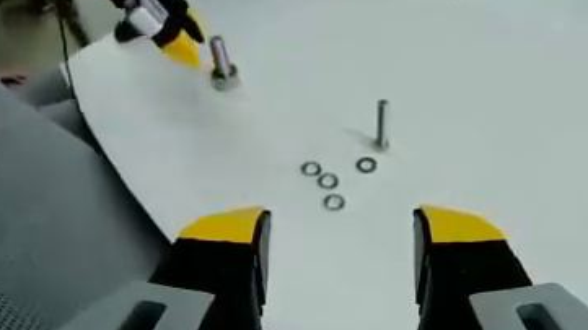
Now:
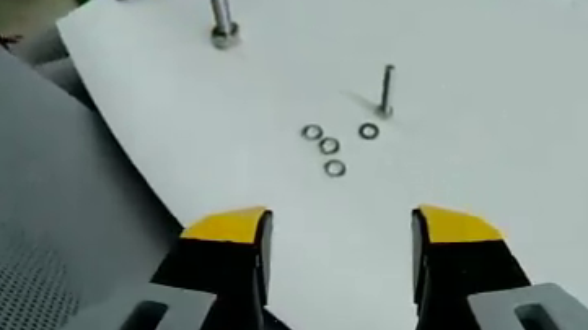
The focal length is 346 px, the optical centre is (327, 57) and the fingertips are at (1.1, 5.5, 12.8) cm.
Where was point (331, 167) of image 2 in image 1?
[331, 201]
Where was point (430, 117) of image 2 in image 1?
[426, 147]
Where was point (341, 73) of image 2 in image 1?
[337, 110]
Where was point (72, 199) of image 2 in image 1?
[80, 236]
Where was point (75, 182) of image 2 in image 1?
[81, 221]
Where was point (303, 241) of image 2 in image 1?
[305, 273]
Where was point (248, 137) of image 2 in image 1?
[249, 175]
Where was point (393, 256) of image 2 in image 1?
[393, 278]
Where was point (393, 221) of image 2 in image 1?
[393, 247]
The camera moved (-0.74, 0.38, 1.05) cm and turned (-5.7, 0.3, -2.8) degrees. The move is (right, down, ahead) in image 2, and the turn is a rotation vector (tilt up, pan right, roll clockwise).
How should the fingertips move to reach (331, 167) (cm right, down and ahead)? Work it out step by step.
Same point in image 1: (331, 201)
Lens distortion: small
Corrected for the turn = (331, 201) rotated by (5.7, -0.3, 2.8) degrees = (323, 162)
Parallax in x = 323 − 331 = -8 px, too small to triangulate
Depth ≈ 27.9 cm
Right of the camera ≈ 0.3 cm
Down from the camera ≈ 9.2 cm
From the fingertips = (right, down, depth) − fingertips = (0.3, 9.2, 27.9) − (1.1, 5.5, 12.8) = (-0.8, 3.7, 15.1) cm
Would the fingertips close on that exact spot? no
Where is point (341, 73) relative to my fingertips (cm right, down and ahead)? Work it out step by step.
Same point in image 1: (337, 110)
Lens distortion: small
Corrected for the turn = (337, 110) rotated by (5.7, -0.3, 2.8) degrees = (333, 76)
Parallax in x = 333 − 341 = -8 px, too small to triangulate
Depth ≈ 36.8 cm
Right of the camera = (x − centre x) × depth / focal length = (341 − 327) × 36.8 / 346 = 1.5 cm
Down from the camera = (y − centre y) × depth / focal length = (73 − 57) × 36.8 / 346 = 1.7 cm
From the fingertips = (right, down, depth) − fingertips = (1.5, 1.7, 36.8) − (1.1, 5.5, 12.8) = (0.4, -3.8, 24.0) cm
Would the fingertips close on that exact spot? no
